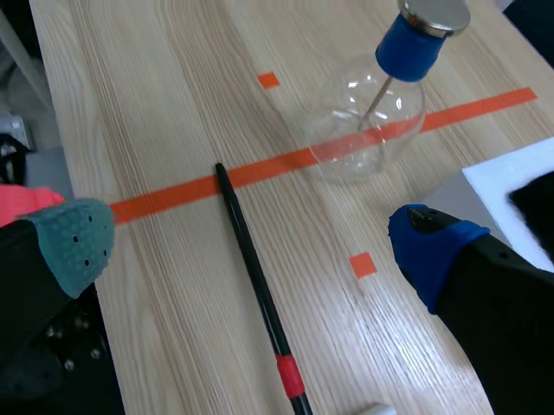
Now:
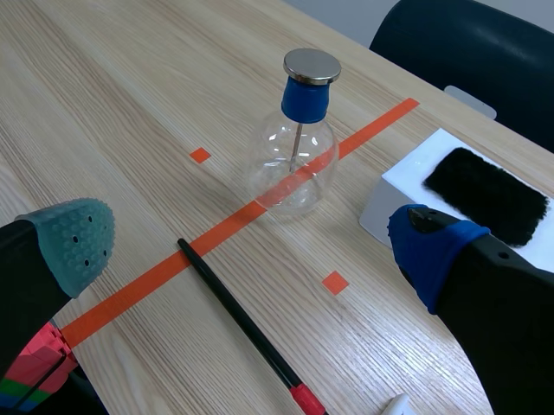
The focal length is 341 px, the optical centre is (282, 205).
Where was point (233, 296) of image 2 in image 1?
[252, 240]
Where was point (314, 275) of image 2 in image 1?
[344, 249]
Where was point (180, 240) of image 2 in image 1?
[218, 164]
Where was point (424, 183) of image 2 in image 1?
[509, 195]
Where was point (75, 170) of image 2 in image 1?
[138, 56]
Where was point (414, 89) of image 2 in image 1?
[538, 79]
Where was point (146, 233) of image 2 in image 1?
[187, 146]
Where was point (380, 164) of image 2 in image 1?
[462, 155]
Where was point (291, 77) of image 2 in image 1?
[402, 15]
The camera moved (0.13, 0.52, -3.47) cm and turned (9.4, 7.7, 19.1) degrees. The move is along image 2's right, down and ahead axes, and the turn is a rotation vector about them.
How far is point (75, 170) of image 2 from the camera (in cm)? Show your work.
Same point in image 1: (138, 56)
Lens distortion: small
With the camera's turn undone = (138, 56) rotated by (-9.4, -7.7, -19.1) degrees = (55, 172)
Parallax in x = 55 − 75 = -20 px
Pixels from centre = 55 − 282 = -227 px
Depth = (focal length × move right − pixels from centre × move ahead) ÷ parallax = (341 × 0.13 − (-227) × (-3.47)) ÷ (-20) = (44.33 − 787.69) ÷ (-20) = -743.36 ÷ (-20) = 37.2 cm
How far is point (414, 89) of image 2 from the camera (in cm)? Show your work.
Same point in image 1: (538, 79)
Lens distortion: small
With the camera's turn undone = (538, 79) rotated by (-9.4, -7.7, -19.1) degrees = (423, 87)
Parallax in x = 423 − 414 = 9 px, too small to triangulate
Depth by eye ≈ 54.4 cm
